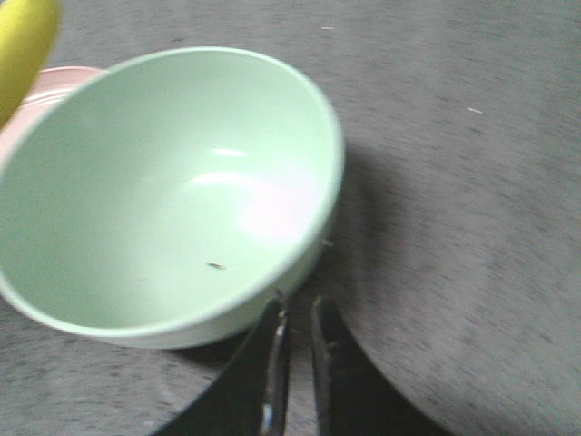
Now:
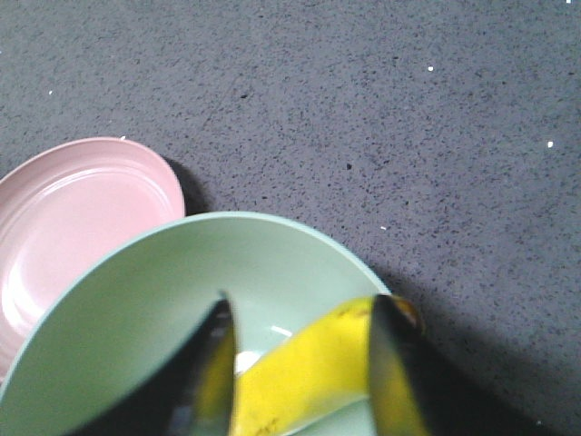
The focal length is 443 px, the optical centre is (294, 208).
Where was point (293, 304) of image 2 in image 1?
[236, 137]
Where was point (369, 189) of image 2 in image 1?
hidden
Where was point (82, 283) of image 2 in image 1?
[60, 111]
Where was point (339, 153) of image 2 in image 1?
hidden
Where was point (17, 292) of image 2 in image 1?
out of view
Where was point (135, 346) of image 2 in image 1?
[106, 180]
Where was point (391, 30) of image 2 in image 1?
out of view
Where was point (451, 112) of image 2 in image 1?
[356, 29]
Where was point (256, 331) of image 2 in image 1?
[208, 170]
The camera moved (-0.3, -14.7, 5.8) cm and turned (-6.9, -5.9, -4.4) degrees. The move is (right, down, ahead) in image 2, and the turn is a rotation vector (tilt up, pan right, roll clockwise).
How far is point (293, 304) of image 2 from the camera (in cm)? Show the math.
Match in image 1: (236, 137)
Lens distortion: small
Corrected for the turn = (236, 137) rotated by (6.9, 5.9, 4.4) degrees = (289, 79)
Parallax in y = 79 − 304 = -225 px
Pixels from centre = 79 − 208 = -129 px
Depth = (focal length × move down − pixels from centre × move ahead) ÷ parallax = (443 × (-14.7) − (-129) × 5.8) ÷ (-225) = (-6512.1 − (-748.2)) ÷ (-225) = -5763.9 ÷ (-225) = 25.6 cm
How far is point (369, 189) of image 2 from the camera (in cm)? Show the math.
Match in image 1: hidden, so can't triangulate
Depth ≈ 33.5 cm
